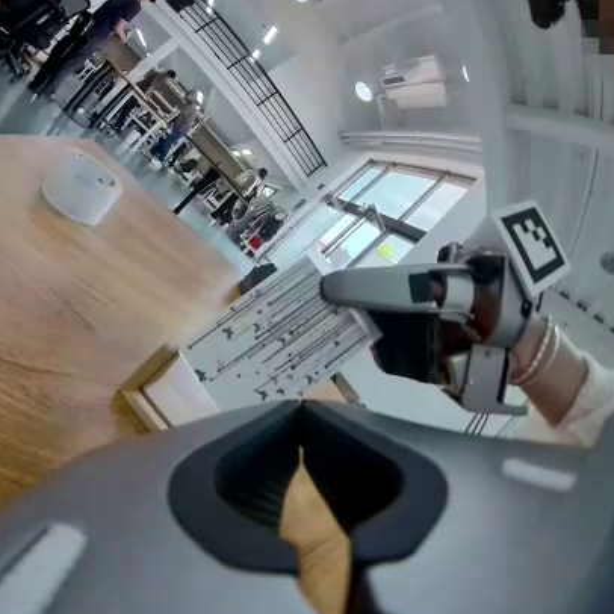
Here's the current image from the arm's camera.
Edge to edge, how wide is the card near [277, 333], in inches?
About 4.5 in.
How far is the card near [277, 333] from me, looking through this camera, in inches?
About 6.6 in.
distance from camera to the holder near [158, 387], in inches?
About 6.0 in.
